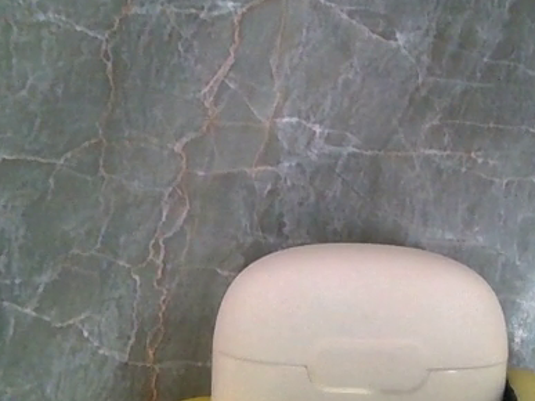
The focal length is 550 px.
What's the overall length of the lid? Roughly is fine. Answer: 4 centimetres
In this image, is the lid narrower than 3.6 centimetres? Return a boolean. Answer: true
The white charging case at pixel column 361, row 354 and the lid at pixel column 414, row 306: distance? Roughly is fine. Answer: 1 centimetre
